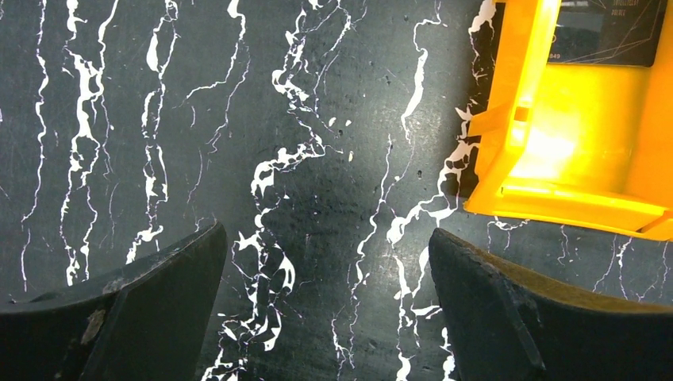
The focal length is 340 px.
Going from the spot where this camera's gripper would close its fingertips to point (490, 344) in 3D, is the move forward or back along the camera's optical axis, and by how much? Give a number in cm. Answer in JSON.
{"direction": "back", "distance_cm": 5.8}

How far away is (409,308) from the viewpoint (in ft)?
0.84

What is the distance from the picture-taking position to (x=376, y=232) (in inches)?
10.02

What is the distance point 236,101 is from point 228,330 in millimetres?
180

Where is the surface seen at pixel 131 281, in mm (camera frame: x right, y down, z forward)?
(-51, 22, 87)

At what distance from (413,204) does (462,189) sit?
0.04 m

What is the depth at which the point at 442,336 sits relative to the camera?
256 mm

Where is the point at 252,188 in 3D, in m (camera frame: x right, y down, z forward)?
(-0.059, -0.004, 0.261)

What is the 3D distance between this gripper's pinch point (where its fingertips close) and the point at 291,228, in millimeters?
115

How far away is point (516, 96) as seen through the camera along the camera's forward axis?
16.3 centimetres

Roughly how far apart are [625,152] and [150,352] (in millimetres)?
294

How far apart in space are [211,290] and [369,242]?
143mm

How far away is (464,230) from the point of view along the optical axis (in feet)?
0.81

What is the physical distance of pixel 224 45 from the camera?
25.3 centimetres

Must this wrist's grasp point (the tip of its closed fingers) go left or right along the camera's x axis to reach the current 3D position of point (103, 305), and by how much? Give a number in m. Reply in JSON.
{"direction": "left", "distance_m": 0.046}

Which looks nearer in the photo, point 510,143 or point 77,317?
point 77,317

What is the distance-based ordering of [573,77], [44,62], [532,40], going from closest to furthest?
[532,40] < [573,77] < [44,62]

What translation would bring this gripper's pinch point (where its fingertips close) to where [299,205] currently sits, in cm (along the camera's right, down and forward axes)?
(-2.1, -0.9, 10.9)

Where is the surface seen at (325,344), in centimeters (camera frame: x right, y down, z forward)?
(-0.4, 11.7, 26.6)

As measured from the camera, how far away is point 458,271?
0.377ft

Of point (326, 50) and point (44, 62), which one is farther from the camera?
point (44, 62)

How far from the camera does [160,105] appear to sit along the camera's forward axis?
26.2cm

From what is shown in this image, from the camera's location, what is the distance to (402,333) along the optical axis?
25.9cm

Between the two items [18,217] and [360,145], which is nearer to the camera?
[360,145]

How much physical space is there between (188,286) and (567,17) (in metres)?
0.28

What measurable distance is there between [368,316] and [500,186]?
0.14 metres

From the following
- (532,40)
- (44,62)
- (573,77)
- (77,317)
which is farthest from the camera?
(44,62)
